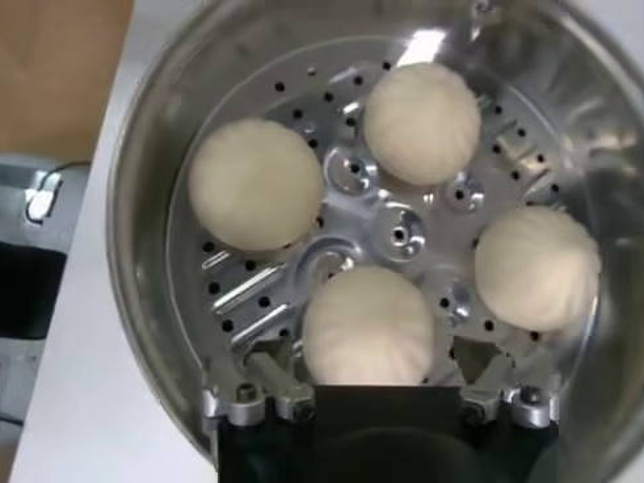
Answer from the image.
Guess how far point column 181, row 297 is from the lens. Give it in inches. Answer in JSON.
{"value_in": 9.7}
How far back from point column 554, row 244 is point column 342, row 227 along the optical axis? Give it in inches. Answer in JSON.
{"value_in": 1.5}
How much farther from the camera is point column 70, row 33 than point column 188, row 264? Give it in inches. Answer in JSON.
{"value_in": 35.7}
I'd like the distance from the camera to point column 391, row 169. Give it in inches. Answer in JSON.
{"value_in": 10.4}
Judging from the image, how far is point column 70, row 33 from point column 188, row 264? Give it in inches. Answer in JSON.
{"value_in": 47.5}
